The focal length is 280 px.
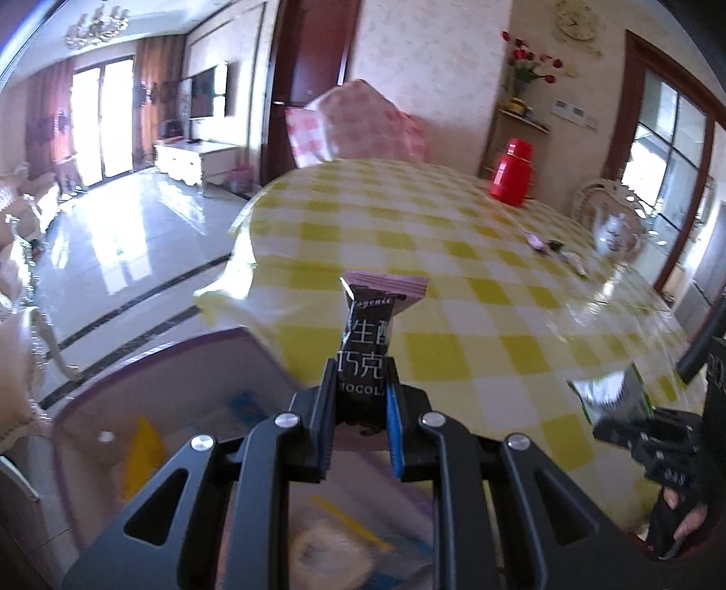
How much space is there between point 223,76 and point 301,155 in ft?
8.291

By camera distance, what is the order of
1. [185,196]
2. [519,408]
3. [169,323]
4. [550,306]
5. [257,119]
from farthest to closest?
[185,196], [257,119], [169,323], [550,306], [519,408]

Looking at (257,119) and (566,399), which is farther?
(257,119)

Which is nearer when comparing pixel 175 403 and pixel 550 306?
pixel 175 403

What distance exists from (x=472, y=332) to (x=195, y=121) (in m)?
4.463

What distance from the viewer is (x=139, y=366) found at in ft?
0.639

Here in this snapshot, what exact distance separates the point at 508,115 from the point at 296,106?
69.79 inches

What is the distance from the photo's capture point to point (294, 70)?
1803mm

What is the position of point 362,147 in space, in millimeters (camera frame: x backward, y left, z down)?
(-1230, -3, -737)

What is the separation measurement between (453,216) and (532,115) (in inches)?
51.05

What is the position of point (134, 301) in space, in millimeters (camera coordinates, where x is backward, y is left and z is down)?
(-1259, 1349, 15)

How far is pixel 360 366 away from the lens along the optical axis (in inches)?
4.19

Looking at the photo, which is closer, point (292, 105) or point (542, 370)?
point (542, 370)

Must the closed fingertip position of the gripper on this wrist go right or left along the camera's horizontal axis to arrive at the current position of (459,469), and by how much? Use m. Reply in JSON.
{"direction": "right", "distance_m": 0.025}

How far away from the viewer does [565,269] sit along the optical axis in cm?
49.0

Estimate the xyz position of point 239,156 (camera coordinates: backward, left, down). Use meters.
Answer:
(-2.603, 1.361, -1.570)

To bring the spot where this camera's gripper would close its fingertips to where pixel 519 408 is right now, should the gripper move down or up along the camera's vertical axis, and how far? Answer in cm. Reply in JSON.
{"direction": "down", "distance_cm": 6.4}

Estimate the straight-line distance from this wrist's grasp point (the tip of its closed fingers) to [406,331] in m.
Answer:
0.146

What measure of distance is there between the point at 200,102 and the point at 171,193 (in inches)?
56.60

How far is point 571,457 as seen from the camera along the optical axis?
16.8 cm

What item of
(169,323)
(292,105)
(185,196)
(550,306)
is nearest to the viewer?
(550,306)

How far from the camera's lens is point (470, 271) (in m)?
0.389

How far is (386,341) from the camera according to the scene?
0.112 metres

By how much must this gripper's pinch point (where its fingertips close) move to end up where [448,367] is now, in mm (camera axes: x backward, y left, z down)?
(-110, -79, 28)

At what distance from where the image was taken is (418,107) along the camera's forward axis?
1364mm

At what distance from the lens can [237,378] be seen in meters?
0.274

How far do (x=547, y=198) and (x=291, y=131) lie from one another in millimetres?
1547
